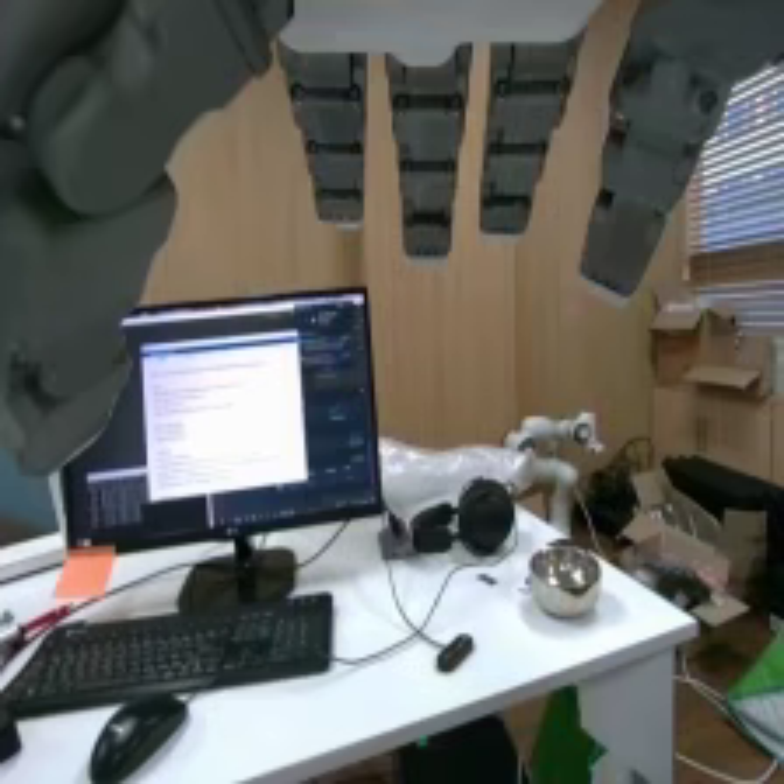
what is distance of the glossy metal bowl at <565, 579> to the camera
746mm
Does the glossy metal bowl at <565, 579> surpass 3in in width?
yes
